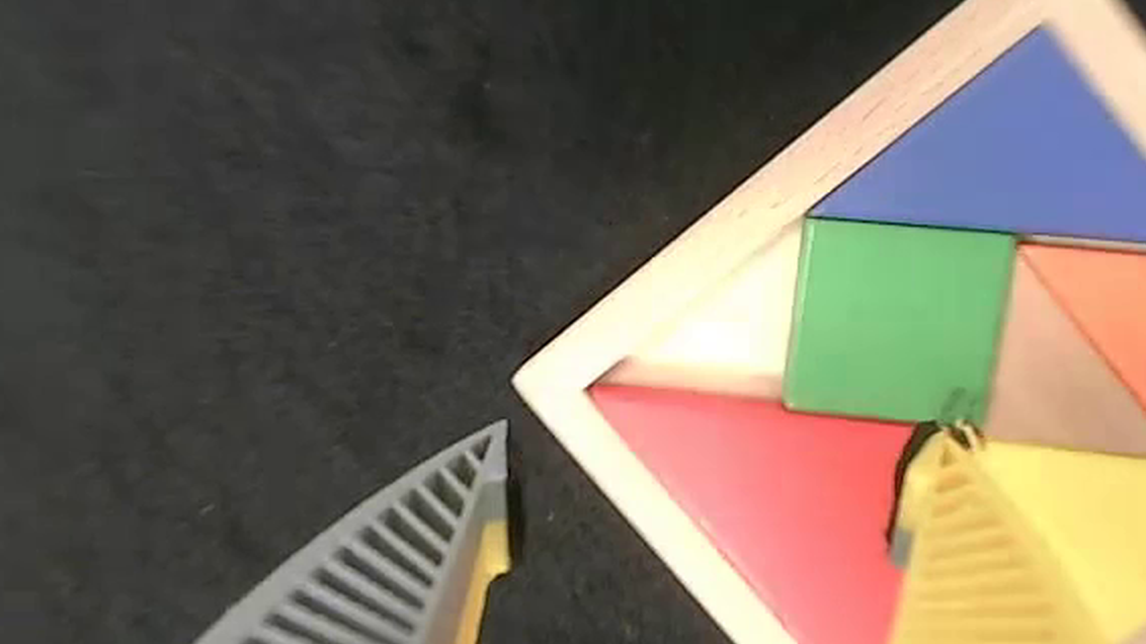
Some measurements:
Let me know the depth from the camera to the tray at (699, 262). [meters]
It's 0.165 meters away.
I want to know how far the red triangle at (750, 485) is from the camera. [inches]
6.8 inches from the camera.
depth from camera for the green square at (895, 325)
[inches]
It's roughly 6.2 inches from the lens.
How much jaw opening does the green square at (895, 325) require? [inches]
Somewhere near 1.3 inches.
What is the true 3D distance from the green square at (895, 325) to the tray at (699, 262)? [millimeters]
Around 35 millimeters.
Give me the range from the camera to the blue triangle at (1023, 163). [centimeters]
That's 14.9 centimeters.
